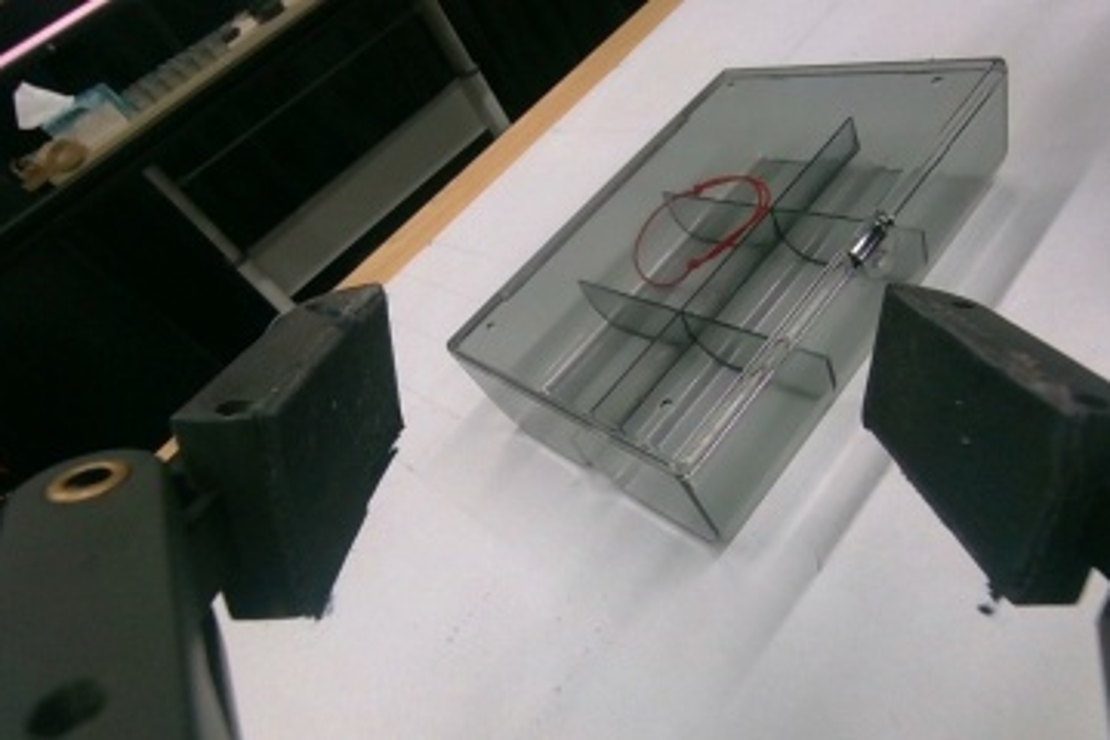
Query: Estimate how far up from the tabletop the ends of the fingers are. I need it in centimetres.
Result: 11.2
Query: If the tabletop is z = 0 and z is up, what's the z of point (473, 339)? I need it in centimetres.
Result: 4.3
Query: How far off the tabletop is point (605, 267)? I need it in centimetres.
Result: 2.0
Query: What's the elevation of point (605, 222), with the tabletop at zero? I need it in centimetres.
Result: 3.6
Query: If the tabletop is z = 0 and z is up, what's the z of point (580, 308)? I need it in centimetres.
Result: 1.5
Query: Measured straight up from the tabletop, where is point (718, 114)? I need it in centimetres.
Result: 3.6
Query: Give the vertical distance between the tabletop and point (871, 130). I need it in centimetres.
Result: 2.2
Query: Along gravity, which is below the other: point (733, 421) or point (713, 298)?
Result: point (713, 298)
